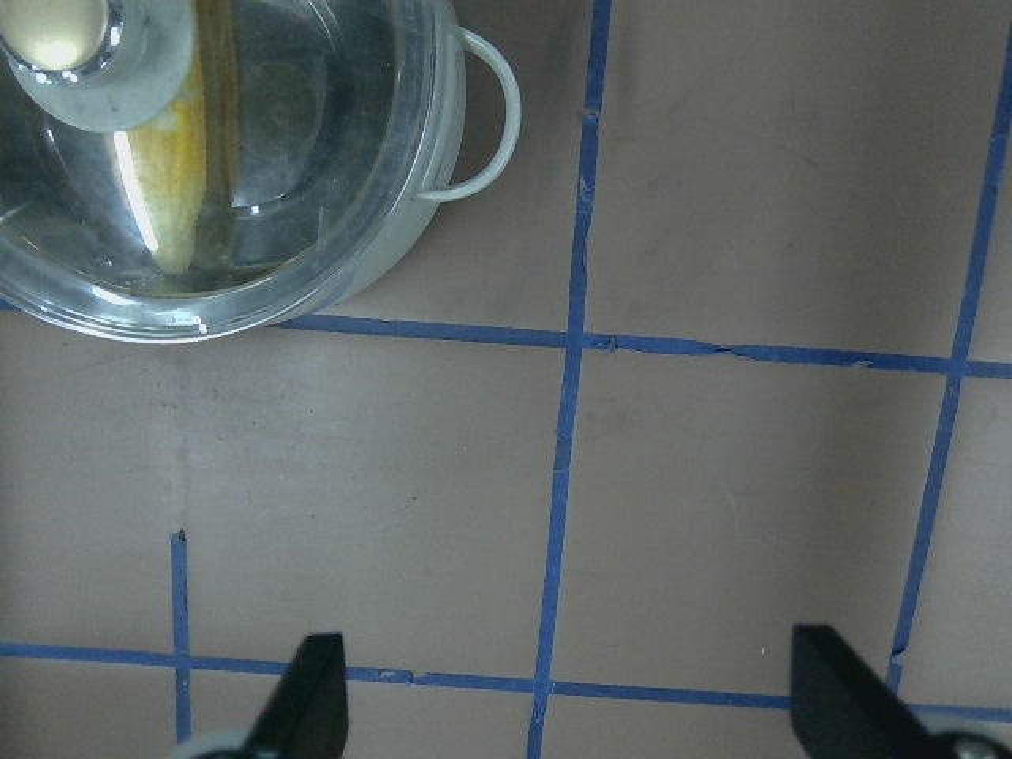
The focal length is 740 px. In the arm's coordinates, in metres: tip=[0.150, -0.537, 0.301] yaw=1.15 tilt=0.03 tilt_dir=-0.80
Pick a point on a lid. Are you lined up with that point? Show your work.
Lid: pixel (187, 225)
Where the gripper would land: (534, 407)
Error right in the image ≈ -0.164 m
Error up in the image ≈ 0.107 m
Image right, in the arm's axes = (cos(yaw), sin(yaw)) = (cos(1.15), sin(1.15)) = (0.408, 0.913)
Image up, in the arm's axes = (-sin(yaw), cos(yaw)) = (-0.913, 0.408)
Move = error right × image right + error up × image up = -0.164 × (0.408, 0.913) + 0.107 × (-0.913, 0.408) = (-0.165, -0.106) m
New position = tip + move = (0.150, -0.537) + (-0.165, -0.106) = (-0.015, -0.643) m
Length of the move = √((-0.165)² + (-0.106)²) = 0.196 m
Lined up (within 0.02 m)? 0.196 ≥ 0.02, so no
